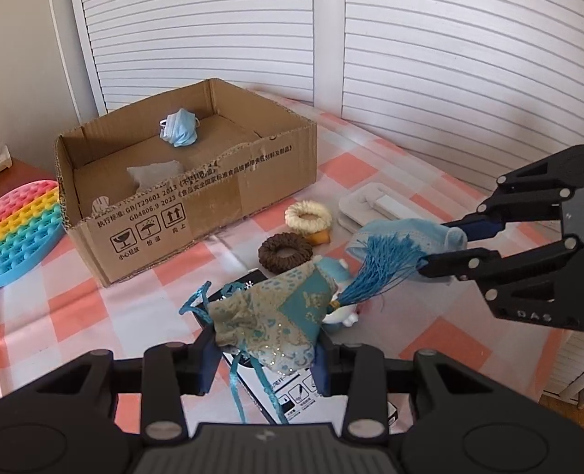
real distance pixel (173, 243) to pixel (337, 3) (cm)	42
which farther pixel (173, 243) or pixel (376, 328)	pixel (173, 243)
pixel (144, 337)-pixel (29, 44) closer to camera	pixel (144, 337)
